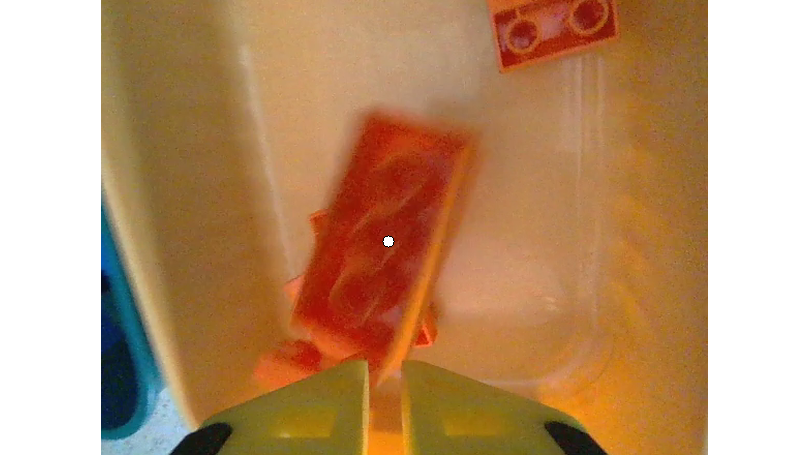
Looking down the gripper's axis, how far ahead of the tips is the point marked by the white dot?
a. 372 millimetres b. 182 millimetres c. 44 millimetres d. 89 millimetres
c
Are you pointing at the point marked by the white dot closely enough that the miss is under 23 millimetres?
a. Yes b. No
a
